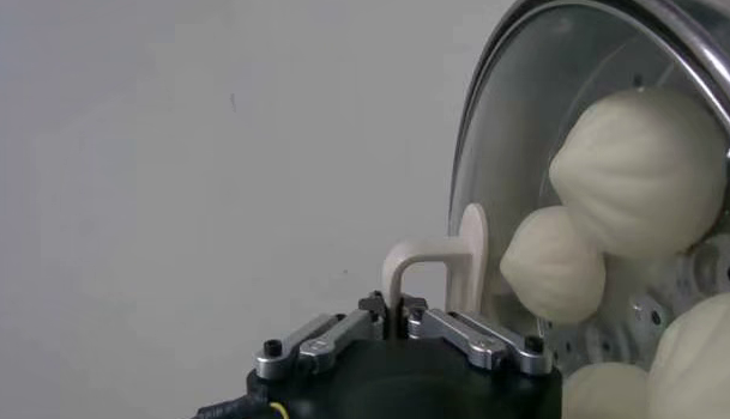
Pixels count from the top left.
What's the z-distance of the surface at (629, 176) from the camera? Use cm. 16.0
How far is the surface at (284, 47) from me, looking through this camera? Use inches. 18.8
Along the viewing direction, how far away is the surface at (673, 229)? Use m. 0.160
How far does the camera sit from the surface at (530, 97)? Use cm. 25.2
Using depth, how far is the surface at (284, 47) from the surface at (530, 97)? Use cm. 32.9
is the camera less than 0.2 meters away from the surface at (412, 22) no
